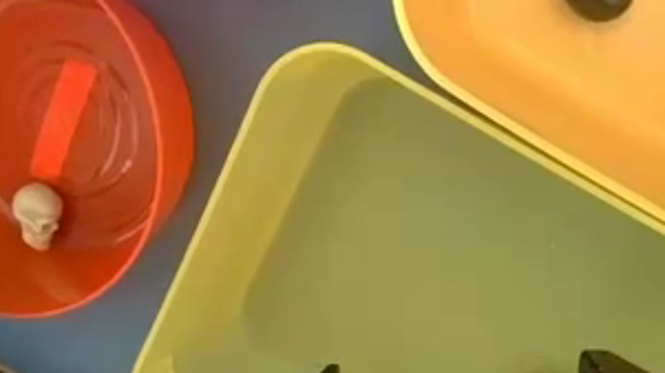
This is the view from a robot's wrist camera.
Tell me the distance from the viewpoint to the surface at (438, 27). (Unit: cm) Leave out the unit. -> 19.9
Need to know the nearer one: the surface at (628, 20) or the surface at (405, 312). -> surface at (628, 20)
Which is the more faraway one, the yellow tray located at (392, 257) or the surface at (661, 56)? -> yellow tray located at (392, 257)
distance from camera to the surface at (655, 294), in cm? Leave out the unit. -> 22.8
